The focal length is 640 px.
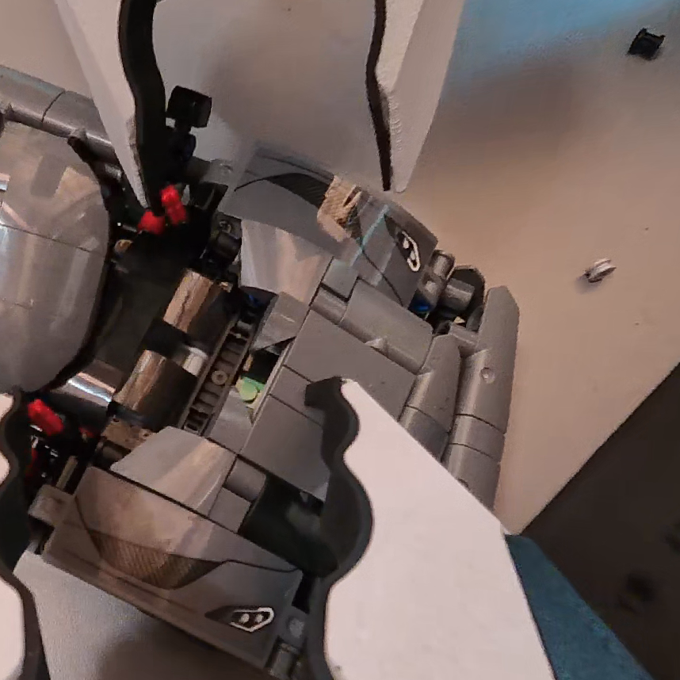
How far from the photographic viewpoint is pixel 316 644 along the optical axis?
7.2 centimetres

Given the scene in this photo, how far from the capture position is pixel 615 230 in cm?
25.2

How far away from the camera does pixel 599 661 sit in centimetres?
7.7

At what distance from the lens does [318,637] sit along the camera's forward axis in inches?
2.85

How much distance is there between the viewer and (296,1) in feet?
0.914

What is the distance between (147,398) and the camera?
0.472 feet

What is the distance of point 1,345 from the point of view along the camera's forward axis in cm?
13.5

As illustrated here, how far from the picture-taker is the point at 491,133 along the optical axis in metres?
0.263
